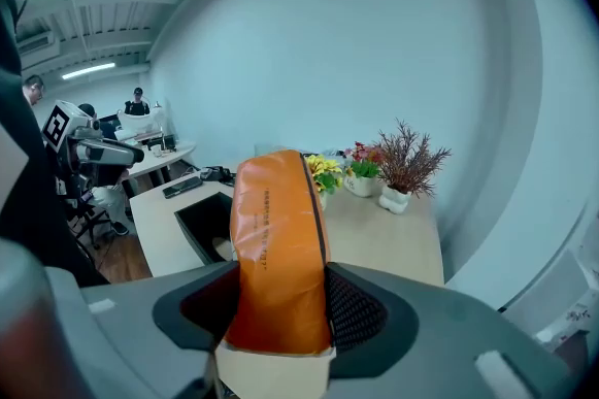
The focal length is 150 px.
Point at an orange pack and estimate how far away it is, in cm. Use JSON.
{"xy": [278, 228], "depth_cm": 9.1}
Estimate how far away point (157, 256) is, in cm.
30.1
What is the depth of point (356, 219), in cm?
43.7
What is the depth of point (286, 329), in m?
0.07
